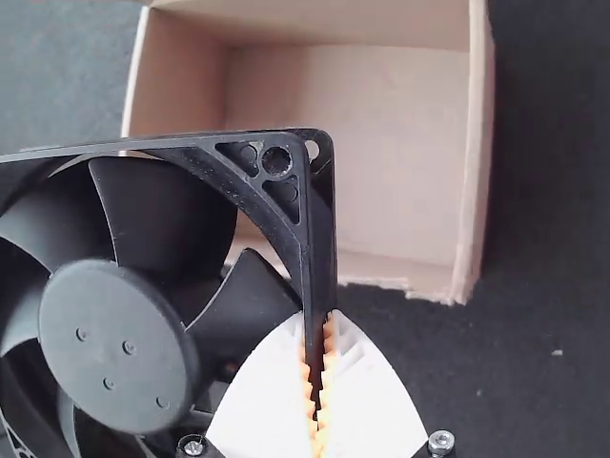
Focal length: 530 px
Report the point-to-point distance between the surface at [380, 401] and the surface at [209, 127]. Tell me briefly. Approximately 24.8 cm.
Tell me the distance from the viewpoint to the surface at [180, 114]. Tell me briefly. 29.4 cm from the camera.
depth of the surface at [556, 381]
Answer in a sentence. That's 25.7 cm.
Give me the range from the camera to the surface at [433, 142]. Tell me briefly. Looks like 28.1 cm.
